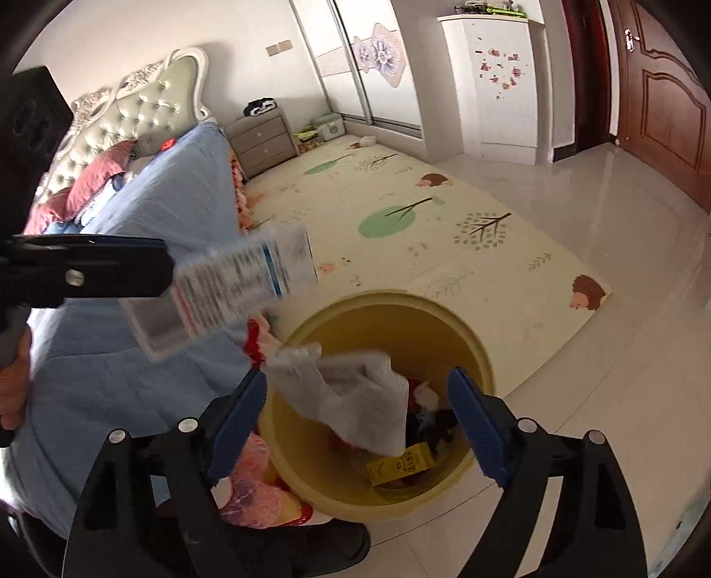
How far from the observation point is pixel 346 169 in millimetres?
1313

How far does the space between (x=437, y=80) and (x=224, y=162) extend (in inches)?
40.37

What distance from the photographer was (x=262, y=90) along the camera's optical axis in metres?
1.552

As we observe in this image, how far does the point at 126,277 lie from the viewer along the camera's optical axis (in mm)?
73

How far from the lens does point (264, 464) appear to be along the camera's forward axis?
0.243 metres

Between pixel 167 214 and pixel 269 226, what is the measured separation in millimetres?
810

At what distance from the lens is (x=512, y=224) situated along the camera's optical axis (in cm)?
77.2

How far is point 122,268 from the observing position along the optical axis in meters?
0.071

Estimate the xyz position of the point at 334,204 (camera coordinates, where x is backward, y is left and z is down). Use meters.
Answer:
(-1.096, 0.083, -0.397)

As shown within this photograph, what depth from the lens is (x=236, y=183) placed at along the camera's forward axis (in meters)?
1.139

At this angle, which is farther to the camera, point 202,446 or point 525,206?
point 525,206

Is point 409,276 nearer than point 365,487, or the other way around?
point 365,487

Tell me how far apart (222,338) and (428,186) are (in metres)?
0.978

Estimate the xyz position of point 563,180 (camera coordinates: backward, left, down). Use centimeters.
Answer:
(-87.3, -94.0, -53.7)

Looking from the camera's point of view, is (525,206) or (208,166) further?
(525,206)

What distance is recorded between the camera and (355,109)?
152.2cm

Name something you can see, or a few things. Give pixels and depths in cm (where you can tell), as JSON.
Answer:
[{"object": "crumpled white face mask", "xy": [351, 400]}, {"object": "yellow bin", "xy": [462, 333], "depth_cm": 31.2}, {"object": "blue-covered bed", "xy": [146, 231], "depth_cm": 27.5}]

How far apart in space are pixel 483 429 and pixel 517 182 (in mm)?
1191
